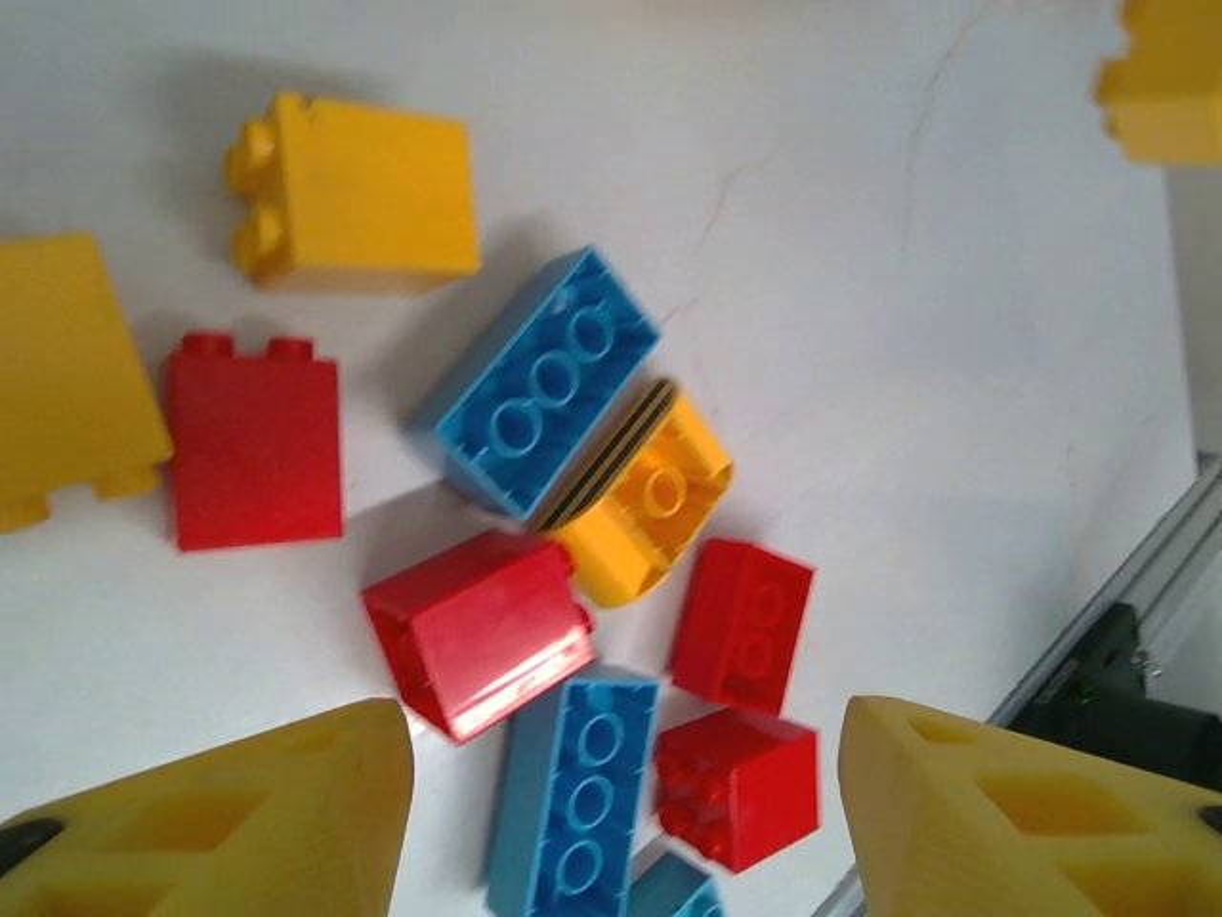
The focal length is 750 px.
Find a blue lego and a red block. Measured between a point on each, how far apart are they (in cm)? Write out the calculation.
Blue lego: pixel (510, 415), depth ≈ 18.0 cm
Red block: pixel (482, 625), depth ≈ 16.1 cm
Offset in the image plane ≈ 4.6 cm
Depth offset = 18.0 - 16.1 = 1.9 cm
Total distance = √(offset in the image plane² + depth offset²) = √(4.6² + 1.9²) = 5.0 cm
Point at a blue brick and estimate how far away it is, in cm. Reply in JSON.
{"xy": [673, 889], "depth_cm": 22.1}
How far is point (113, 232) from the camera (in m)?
0.147
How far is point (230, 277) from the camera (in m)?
0.159
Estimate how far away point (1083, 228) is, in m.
0.413
